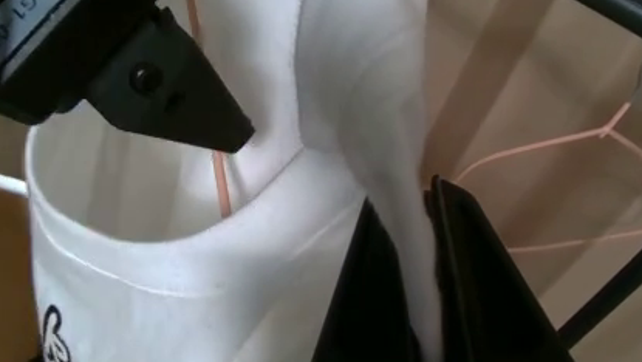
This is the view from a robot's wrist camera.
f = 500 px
Can you tell how far point <484, 143> is from the camera in mm? Return JSON.
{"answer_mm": 628}
How much distance separates the camera from point <14, 249> in mm? Return JSON.
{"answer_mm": 1331}
Point <591, 27> and point <548, 163>: which is further from the camera? Return JSON.
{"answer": "point <548, 163>"}
Estimate the real-world distance between point <591, 27> and point <484, 143>. Measure in mm. Return JSON.
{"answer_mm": 184}
At what distance from the camera does point <590, 180> appear in mm? Return JSON.
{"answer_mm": 577}
Estimate how far from the lens point <520, 3> is. Measure in mm. Return JSON.
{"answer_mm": 531}
